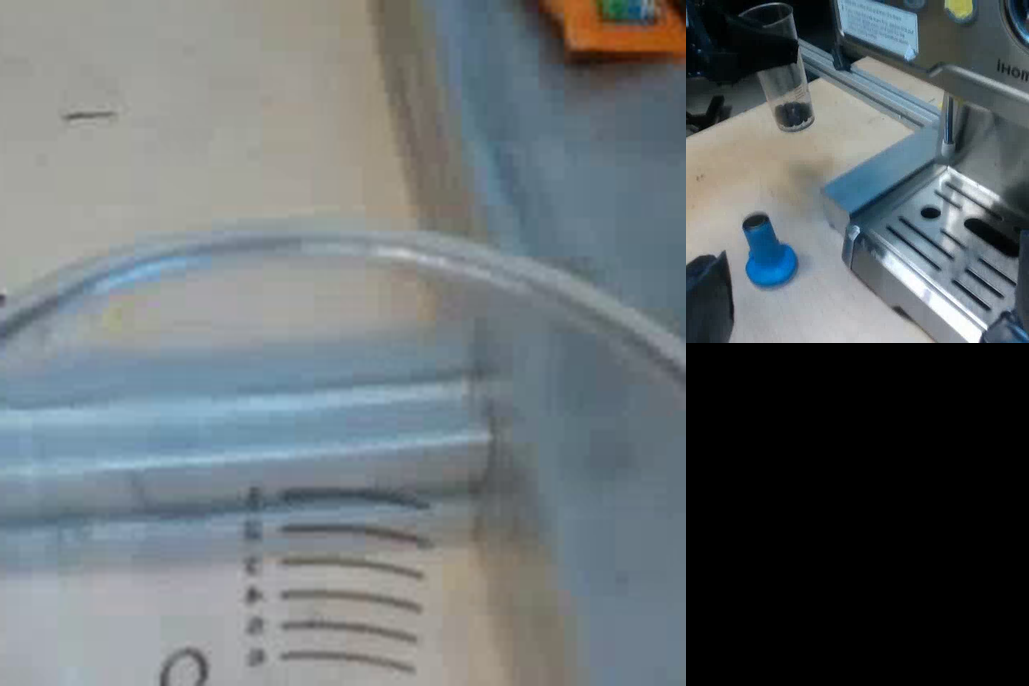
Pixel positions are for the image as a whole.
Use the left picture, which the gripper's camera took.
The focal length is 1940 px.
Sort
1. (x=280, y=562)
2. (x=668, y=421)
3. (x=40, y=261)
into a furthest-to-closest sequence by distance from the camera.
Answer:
(x=40, y=261) → (x=280, y=562) → (x=668, y=421)

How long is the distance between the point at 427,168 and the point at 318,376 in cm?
29.2

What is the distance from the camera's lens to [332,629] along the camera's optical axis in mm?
134

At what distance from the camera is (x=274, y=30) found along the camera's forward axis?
479mm

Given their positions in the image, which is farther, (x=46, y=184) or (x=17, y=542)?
(x=46, y=184)

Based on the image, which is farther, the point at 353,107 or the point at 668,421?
the point at 353,107

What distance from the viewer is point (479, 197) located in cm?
36.2

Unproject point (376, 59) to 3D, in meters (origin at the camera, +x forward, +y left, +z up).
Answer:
(0.470, -0.008, 0.069)

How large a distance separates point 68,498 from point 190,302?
0.050 feet

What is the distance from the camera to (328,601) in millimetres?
132

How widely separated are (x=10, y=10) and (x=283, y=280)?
384 mm

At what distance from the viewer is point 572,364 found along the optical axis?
110 millimetres

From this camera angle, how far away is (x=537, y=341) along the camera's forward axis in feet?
0.363

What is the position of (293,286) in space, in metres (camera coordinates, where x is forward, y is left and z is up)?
(0.113, 0.003, 0.003)

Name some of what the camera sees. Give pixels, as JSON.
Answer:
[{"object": "upright measuring glass", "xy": [325, 661]}]

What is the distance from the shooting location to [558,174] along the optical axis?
1.197 ft

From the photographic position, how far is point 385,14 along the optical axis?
17.83 inches
